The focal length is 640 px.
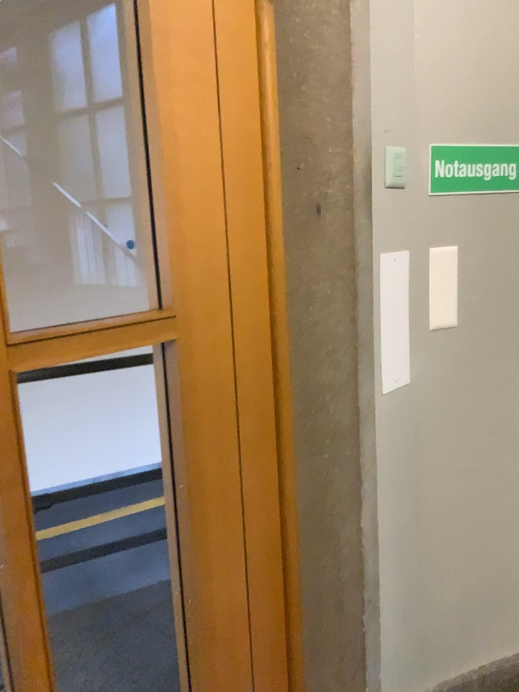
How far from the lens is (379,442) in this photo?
60.9 inches

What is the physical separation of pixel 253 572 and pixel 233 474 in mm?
270

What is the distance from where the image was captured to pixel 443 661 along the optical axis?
5.97 ft

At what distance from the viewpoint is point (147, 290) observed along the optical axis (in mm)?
1181

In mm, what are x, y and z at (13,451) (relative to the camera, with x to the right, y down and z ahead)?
(-375, 160, 976)

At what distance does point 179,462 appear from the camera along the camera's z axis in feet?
4.11

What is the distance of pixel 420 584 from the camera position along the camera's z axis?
1726 mm

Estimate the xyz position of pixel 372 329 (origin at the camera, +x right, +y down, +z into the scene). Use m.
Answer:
(0.25, -0.04, 1.38)

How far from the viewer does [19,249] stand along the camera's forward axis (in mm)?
996

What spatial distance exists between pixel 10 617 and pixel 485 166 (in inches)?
56.3

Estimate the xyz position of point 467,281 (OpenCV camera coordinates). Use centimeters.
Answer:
(54, -17, 165)

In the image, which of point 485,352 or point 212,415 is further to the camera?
point 485,352

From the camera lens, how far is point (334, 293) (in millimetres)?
1347

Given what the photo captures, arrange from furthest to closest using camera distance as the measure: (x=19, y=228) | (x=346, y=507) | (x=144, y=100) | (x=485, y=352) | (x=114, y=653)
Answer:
(x=114, y=653)
(x=485, y=352)
(x=346, y=507)
(x=144, y=100)
(x=19, y=228)

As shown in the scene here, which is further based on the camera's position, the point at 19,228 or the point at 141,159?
the point at 141,159

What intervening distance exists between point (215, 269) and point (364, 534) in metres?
0.68

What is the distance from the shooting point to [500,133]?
1.61m

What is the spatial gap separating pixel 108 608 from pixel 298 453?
1.35 m

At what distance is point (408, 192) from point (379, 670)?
1161mm

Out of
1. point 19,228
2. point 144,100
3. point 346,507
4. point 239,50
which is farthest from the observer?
point 346,507

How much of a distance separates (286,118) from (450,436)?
93cm

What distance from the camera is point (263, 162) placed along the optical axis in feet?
4.35

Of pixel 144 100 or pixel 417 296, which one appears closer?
pixel 144 100
